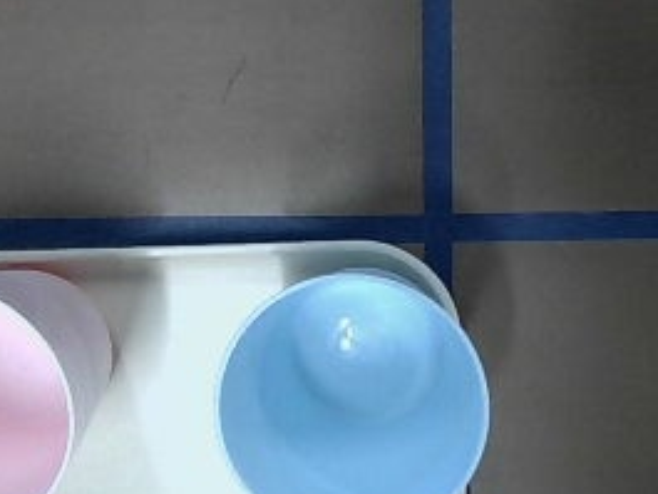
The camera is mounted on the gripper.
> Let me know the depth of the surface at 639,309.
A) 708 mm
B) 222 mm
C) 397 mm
C
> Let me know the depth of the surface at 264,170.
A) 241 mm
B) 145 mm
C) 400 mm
C
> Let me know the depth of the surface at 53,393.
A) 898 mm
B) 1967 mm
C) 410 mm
C
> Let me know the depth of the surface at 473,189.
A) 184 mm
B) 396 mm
B
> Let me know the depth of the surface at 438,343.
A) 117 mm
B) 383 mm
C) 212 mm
B
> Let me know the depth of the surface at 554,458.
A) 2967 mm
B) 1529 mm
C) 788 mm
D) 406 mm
D
